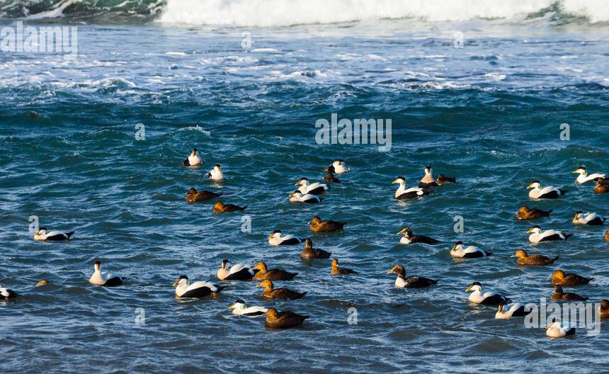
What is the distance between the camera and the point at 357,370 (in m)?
14.9

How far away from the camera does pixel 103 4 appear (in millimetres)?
44903

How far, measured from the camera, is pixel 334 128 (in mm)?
27209

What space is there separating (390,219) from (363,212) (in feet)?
2.30

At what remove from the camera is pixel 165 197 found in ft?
75.0

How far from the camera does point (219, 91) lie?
30393mm

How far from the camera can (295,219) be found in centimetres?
2142

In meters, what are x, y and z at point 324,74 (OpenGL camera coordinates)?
(0.56, 3.13, -32.17)

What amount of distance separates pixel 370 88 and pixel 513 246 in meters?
11.2

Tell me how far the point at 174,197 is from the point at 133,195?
79cm

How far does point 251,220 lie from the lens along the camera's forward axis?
851 inches

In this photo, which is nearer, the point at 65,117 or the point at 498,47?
the point at 65,117

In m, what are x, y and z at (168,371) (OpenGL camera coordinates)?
(-1.74, -2.35, -14.95)

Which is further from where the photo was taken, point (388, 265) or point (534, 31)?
point (534, 31)

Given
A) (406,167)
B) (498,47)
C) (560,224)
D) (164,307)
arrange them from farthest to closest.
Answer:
(498,47)
(406,167)
(560,224)
(164,307)

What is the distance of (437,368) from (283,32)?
2646 cm

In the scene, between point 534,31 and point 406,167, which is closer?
point 406,167

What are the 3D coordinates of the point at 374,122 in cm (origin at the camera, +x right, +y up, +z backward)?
(165, 152, -2746)

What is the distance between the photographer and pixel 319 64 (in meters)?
33.8

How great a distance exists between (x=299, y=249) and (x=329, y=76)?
495 inches

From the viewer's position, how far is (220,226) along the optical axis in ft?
69.7

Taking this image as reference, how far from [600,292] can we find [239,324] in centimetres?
548

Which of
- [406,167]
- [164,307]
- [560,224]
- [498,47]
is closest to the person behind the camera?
[164,307]
